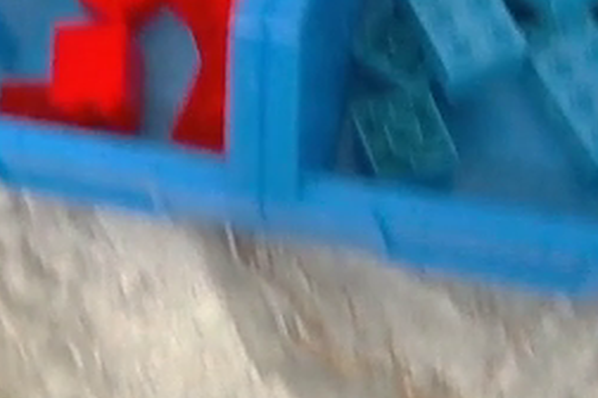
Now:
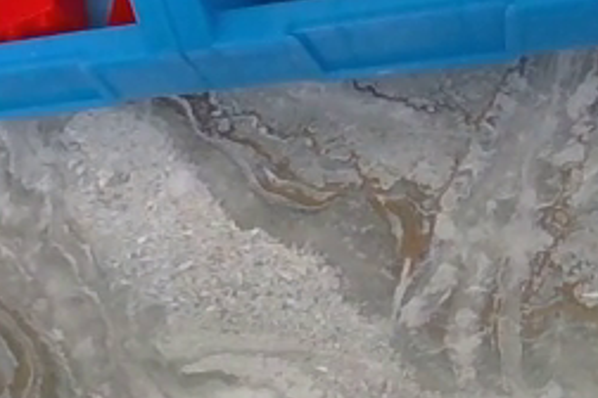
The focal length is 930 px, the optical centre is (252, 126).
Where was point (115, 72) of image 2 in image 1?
[181, 197]
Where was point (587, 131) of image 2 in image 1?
out of view
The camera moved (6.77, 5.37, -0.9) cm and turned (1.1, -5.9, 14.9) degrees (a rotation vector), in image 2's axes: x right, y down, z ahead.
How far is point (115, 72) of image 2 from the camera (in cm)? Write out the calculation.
Match in image 1: (181, 197)
Lens distortion: small
Without the rotation = (181, 197) rotated by (-1.1, 5.9, -14.9) degrees = (299, 218)
Shift in x = 299 − 115 = 184 px
Pixels from centre = 299 − 252 = 47 px
Depth = (focal length × move right − pixels from centre × move ahead) / shift = (930 × 6.77 − 47 × (-0.9)) / 184 = (6296.1 − (-42.3)) / 184 = 6338.4 / 184 = 34.4 cm
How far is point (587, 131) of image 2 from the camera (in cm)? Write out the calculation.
Match in image 1: out of view, so can't triangulate
Depth by eye ≈ 32.1 cm
